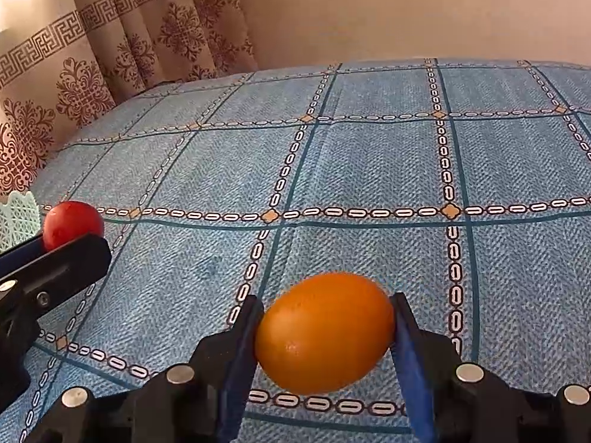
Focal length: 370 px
the bedspread at (552, 218) z distance from camera (centimeters)	20.9
the orange fruit at (326, 332) observed depth (centimeters)	9.5
the orange fruit at (326, 332) width (centimeters)	4.2
